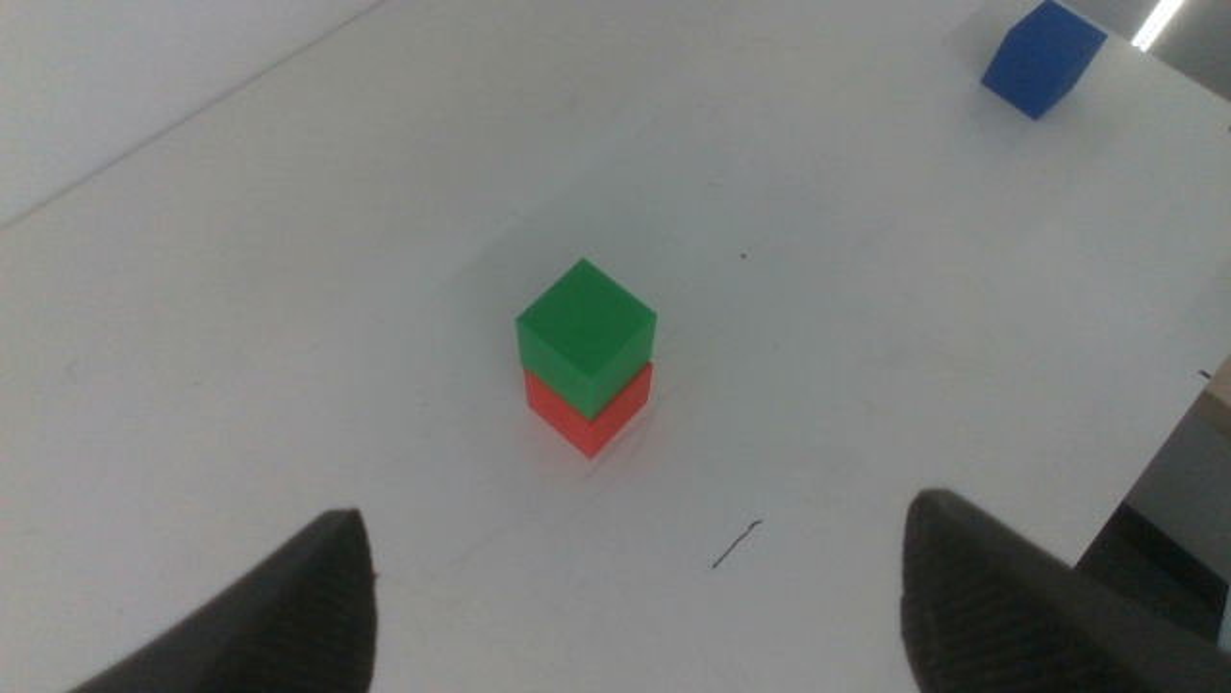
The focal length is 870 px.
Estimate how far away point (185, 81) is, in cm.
57.7
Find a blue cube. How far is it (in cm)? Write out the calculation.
Position in the image: (1053, 41)
Edge pixels: (1009, 34), (1077, 82)
Size in the image = √((1077 - 1009)² + (82 - 34)²) = 83 px
Real size ≈ 5.5 cm
Distance = focal length · real size / size in the image = 870 · 5.5 / 83 = 57.7 cm
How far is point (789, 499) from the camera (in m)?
0.493
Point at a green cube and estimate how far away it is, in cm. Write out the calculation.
Position in the image: (587, 324)
Edge pixels: (540, 296), (632, 379)
Size in the image = √((632 - 540)² + (379 - 296)²) = 124 px
Real size ≈ 6.5 cm
Distance = focal length · real size / size in the image = 870 · 6.5 / 124 = 45.6 cm
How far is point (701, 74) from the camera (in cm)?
67.0
